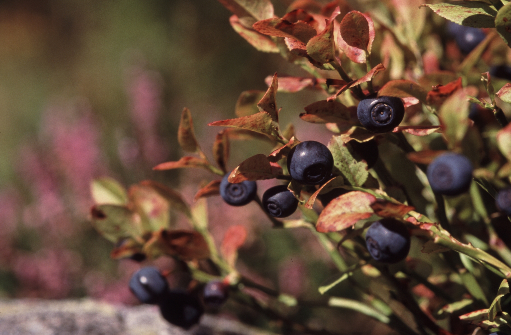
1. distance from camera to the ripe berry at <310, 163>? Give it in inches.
Somewhere near 4.0 inches.
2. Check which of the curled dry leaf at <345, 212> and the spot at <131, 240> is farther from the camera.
The spot at <131, 240>, it's more distant.
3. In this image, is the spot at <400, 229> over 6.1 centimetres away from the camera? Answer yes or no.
yes
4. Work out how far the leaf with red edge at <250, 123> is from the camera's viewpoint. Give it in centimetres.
It's 10.3 centimetres away.
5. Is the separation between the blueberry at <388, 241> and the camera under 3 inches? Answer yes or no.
no
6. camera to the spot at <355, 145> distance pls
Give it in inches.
I'd say 4.3 inches.
